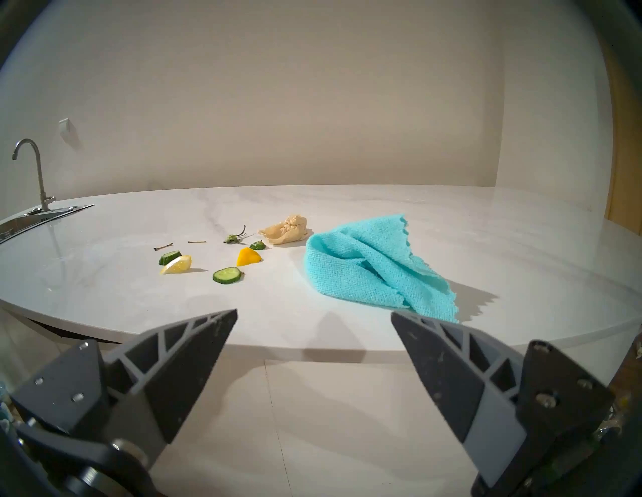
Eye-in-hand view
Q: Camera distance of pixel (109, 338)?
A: 6.6 in.
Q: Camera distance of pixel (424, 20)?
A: 33.6 in.
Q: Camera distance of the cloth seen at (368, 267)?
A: 8.4 in.
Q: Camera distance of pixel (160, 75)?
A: 36.5 in.
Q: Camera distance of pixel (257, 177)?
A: 43.5 in.
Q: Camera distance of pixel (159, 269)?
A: 10.5 in.
